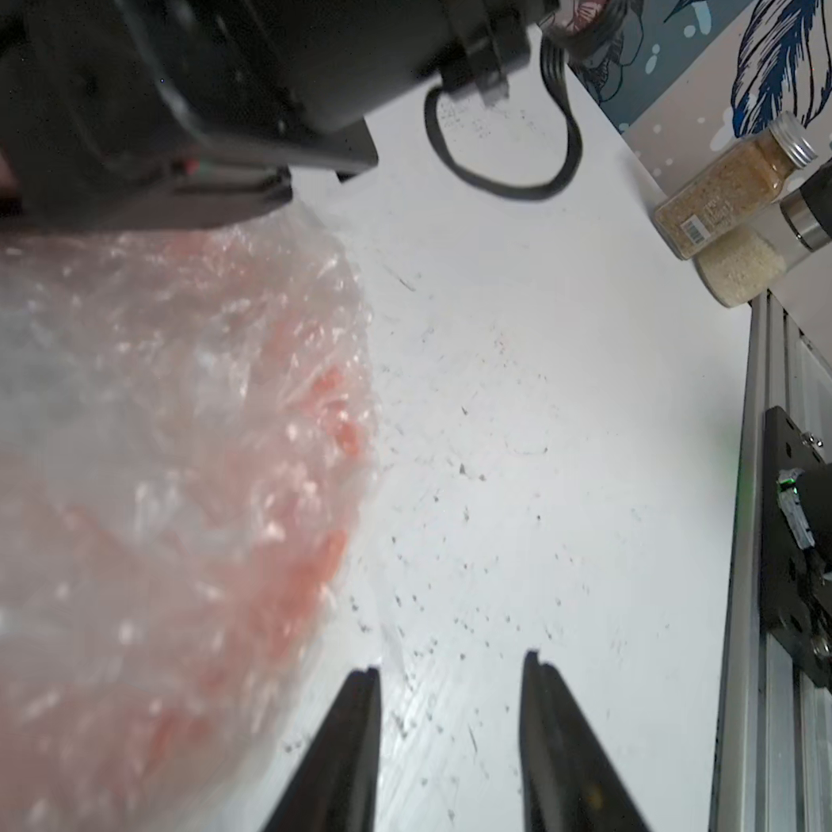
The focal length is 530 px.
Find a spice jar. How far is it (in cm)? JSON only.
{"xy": [735, 187], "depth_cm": 41.5}
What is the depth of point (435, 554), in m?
0.185
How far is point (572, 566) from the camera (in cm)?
22.4
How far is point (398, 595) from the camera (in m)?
0.170
